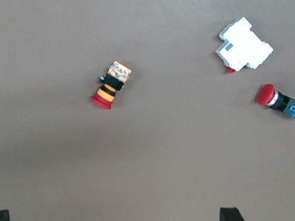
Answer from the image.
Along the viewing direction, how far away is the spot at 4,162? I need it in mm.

629

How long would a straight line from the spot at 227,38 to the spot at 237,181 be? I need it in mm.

258

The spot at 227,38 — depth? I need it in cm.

56

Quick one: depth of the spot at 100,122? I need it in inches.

24

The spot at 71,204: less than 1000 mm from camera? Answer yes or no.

yes

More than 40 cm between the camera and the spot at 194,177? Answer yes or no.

yes

